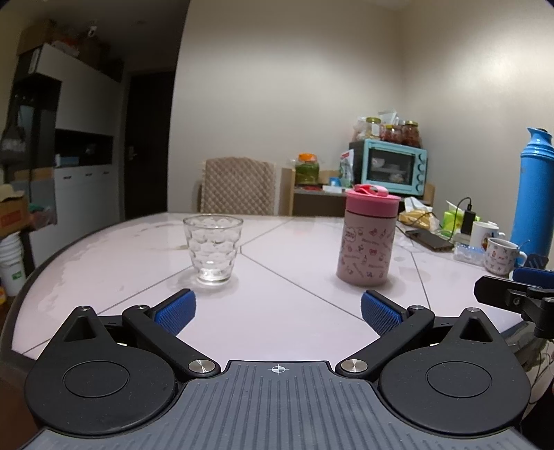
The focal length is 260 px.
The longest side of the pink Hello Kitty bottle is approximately 0.155 m.
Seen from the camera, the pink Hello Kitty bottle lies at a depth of 0.350 m.
